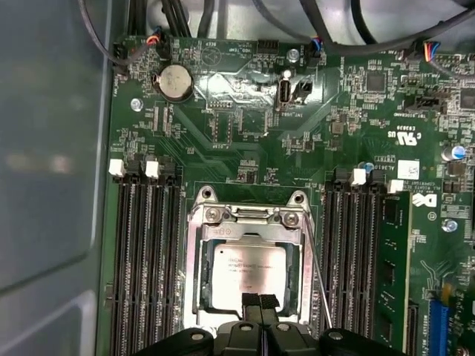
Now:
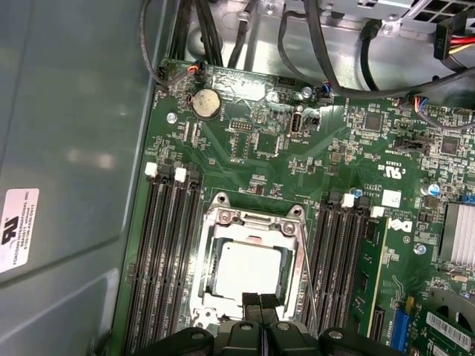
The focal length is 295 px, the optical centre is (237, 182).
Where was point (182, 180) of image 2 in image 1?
[155, 176]
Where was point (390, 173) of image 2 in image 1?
[404, 140]
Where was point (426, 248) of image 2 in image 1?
[457, 224]
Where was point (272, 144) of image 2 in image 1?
[260, 121]
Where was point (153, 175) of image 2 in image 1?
[120, 174]
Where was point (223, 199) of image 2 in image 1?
[208, 193]
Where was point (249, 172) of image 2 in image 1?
[235, 158]
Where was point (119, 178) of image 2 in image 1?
[77, 182]
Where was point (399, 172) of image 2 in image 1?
[414, 137]
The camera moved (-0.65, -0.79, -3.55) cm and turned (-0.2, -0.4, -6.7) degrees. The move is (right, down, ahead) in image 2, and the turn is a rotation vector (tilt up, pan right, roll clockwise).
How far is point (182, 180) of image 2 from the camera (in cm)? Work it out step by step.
Match in image 1: (155, 176)
Lens distortion: small
With the camera's turn undone = (155, 176) rotated by (0.2, 0.4, 6.7) degrees = (159, 166)
Shift in x = 159 - 182 = -23 px
Pixels from centre = 159 - 237 = -78 px
Depth = (focal length * move right - pixels from centre * move ahead) / shift = (295 * (-0.65) - (-78) * (-3.55)) / (-23) = (-191.75 - 276.9) / (-23) = -468.65 / (-23) = 20.4 cm
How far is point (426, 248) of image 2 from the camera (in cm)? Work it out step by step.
Match in image 1: (457, 224)
Lens distortion: small
With the camera's turn undone = (457, 224) rotated by (0.2, 0.4, 6.7) degrees = (454, 249)
Shift in x = 454 - 426 = 28 px
Pixels from centre = 454 - 237 = 217 px
Depth = (focal length * move right - pixels from centre * move ahead) / shift = (295 * (-0.65) - 217 * (-3.55)) / 28 = (-191.75 - (-770.35)) / 28 = 578.6 / 28 = 20.7 cm
